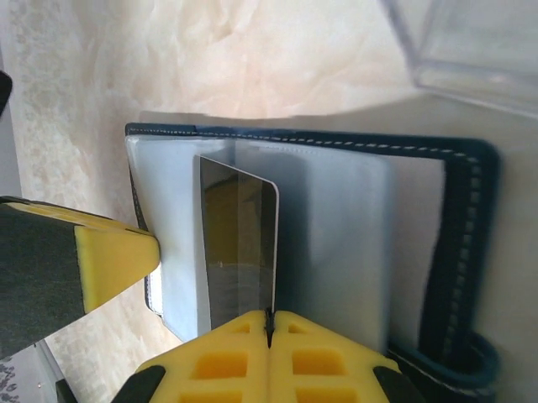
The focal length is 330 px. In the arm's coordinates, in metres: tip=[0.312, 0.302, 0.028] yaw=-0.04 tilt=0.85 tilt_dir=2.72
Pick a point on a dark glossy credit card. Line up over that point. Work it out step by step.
Dark glossy credit card: pixel (237, 253)
Where the gripper would land: (295, 317)
Error right in the picture ~ -0.022 m
Error up in the picture ~ 0.016 m
Picture right, in the arm's axes = (cos(yaw), sin(yaw)) = (cos(-0.04), sin(-0.04)) = (0.999, -0.040)
Picture up, in the arm's axes = (-sin(yaw), cos(yaw)) = (0.040, 0.999)
Move = error right * picture right + error up * picture up = -0.022 * (0.999, -0.040) + 0.016 * (0.040, 0.999) = (-0.021, 0.017) m
New position = tip + move = (0.312, 0.302) + (-0.021, 0.017) = (0.291, 0.319) m
Distance to move = sqrt((-0.021)**2 + 0.017**2) = 0.027 m
Already lined up (within 0.02 m)? 0.027 >= 0.02, so no
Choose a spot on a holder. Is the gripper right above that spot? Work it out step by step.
Holder: pixel (454, 227)
Where the gripper would land: (295, 317)
Error right in the picture ~ 0.040 m
Error up in the picture ~ 0.034 m
Picture right, in the arm's axes = (cos(yaw), sin(yaw)) = (cos(-0.04), sin(-0.04)) = (0.999, -0.040)
Picture up, in the arm's axes = (-sin(yaw), cos(yaw)) = (0.040, 0.999)
Move = error right * picture right + error up * picture up = 0.040 * (0.999, -0.040) + 0.034 * (0.040, 0.999) = (0.041, 0.032) m
New position = tip + move = (0.312, 0.302) + (0.041, 0.032) = (0.353, 0.334) m
Distance to move = sqrt(0.041**2 + 0.032**2) = 0.052 m
Lined up (within 0.02 m)? 0.052 >= 0.02, so no
